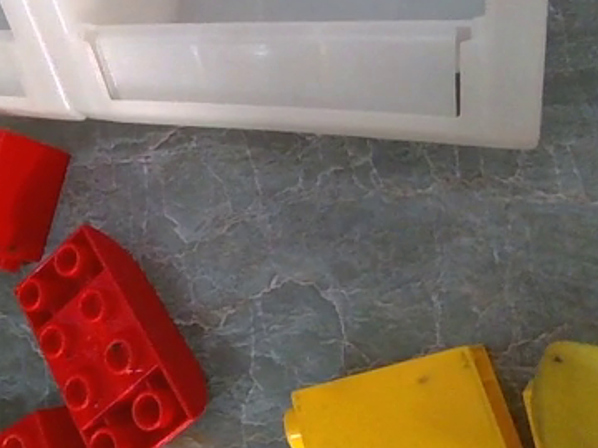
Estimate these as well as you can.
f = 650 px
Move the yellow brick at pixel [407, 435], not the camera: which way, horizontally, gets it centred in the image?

left

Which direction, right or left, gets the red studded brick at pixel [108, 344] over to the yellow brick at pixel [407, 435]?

right

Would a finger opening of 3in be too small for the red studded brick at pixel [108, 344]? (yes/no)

no

